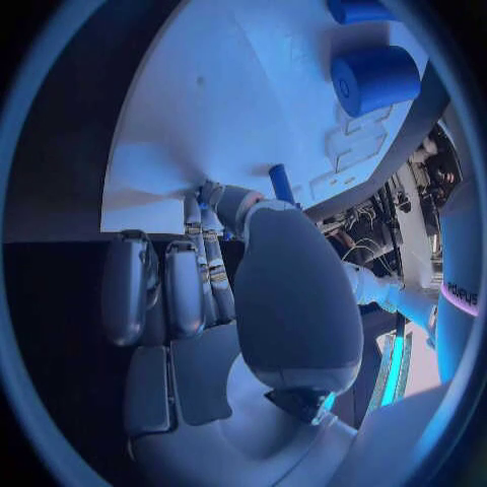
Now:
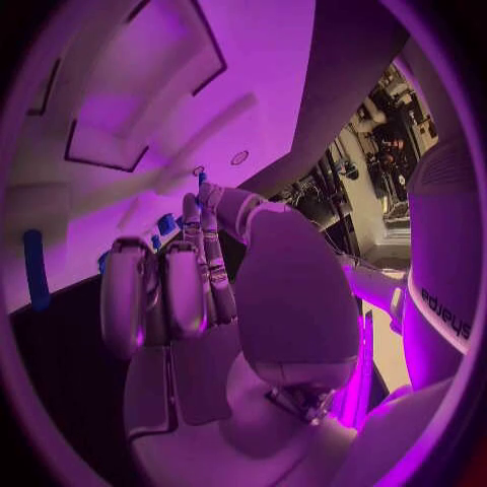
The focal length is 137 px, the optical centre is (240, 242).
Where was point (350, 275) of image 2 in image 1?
[396, 294]
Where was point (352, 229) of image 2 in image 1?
[401, 265]
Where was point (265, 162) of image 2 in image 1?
[352, 185]
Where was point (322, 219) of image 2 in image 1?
[374, 247]
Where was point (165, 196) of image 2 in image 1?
[310, 189]
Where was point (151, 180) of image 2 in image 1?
[317, 177]
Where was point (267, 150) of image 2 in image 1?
[358, 177]
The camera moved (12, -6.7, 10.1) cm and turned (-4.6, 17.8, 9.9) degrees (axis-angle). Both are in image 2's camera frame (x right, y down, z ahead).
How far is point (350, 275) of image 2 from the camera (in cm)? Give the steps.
Same point in image 1: (396, 294)
Lens distortion: too large to triangulate
Depth by eye ≈ 40.9 cm
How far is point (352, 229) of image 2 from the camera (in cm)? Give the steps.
Same point in image 1: (401, 265)
Lens distortion: too large to triangulate
Depth by eye ≈ 243.7 cm
